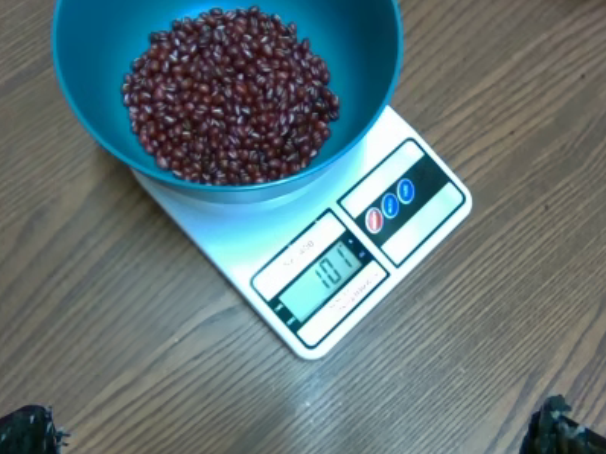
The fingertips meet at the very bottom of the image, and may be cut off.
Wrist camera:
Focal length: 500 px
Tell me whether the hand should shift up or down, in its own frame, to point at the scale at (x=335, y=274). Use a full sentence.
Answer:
In the gripper's frame, the vertical direction toward the scale at (x=335, y=274) is down.
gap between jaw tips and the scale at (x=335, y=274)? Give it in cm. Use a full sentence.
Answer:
The scale at (x=335, y=274) is located 20.4 cm from the end effector's fingertips.
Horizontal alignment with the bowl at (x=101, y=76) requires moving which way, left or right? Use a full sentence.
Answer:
Relative to the gripper, the bowl at (x=101, y=76) is on the left.
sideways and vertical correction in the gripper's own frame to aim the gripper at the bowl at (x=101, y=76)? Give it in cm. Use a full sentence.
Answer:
The sideways and vertical offset from the gripper's axis to the bowl at (x=101, y=76) is 10.6 cm left and 4.5 cm up.
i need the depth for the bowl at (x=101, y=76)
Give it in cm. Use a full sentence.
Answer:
The bowl at (x=101, y=76) is at a depth of 26.4 cm.
